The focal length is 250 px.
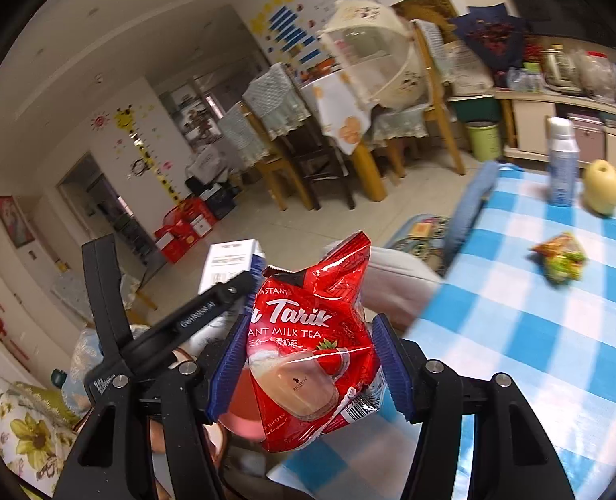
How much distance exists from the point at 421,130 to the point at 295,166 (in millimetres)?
833

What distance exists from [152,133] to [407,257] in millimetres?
3424

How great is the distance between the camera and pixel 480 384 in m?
0.060

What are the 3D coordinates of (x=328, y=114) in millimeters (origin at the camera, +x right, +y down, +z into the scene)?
(96, -663, 1082)

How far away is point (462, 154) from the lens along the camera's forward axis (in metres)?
1.300

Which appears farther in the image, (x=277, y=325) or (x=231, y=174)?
(x=231, y=174)

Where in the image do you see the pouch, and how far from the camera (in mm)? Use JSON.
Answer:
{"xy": [313, 344], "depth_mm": 100}

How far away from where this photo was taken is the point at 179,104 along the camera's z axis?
3178 mm

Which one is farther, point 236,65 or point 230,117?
point 236,65

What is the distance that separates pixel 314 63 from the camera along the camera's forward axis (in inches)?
71.15

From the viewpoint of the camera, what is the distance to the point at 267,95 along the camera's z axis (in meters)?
1.110

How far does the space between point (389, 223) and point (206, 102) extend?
3.955m

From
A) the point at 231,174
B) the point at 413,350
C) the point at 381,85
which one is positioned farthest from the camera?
the point at 231,174

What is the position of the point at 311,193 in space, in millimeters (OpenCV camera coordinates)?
(21, -389, 1675)

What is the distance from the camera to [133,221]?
2.786 metres

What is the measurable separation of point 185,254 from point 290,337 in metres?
2.924

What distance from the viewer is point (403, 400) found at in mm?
64

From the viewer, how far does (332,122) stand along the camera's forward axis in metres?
1.106
